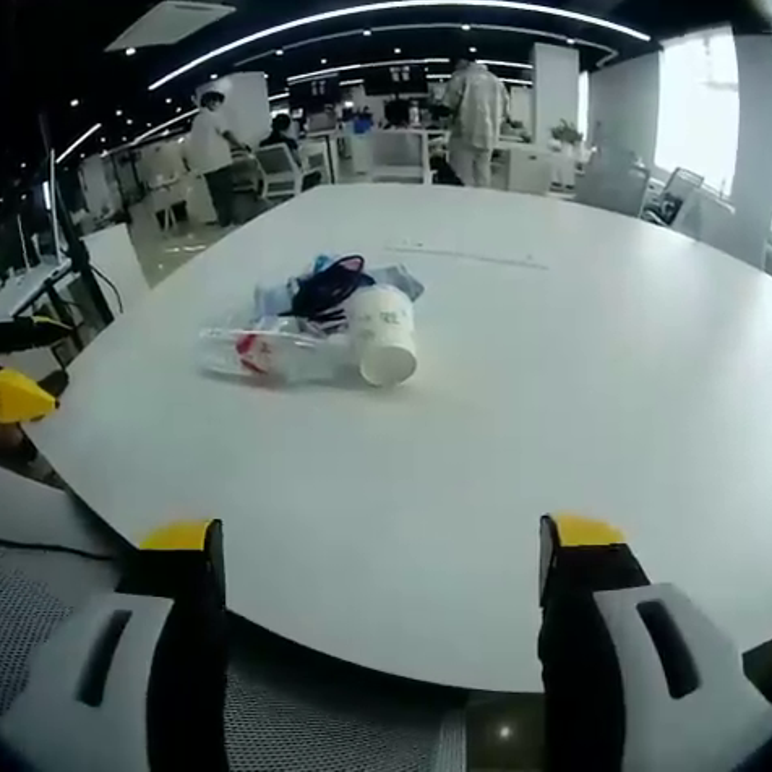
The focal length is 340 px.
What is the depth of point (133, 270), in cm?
161.8
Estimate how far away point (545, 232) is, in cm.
63.6
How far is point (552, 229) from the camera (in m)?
0.66
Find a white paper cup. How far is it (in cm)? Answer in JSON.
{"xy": [381, 330], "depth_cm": 30.6}
